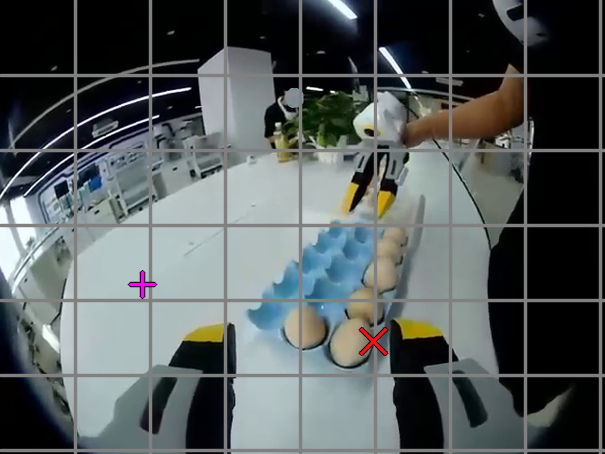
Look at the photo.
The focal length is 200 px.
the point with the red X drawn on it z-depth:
163 mm
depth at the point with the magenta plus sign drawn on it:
290 mm
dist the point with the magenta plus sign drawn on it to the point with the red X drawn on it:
417 mm
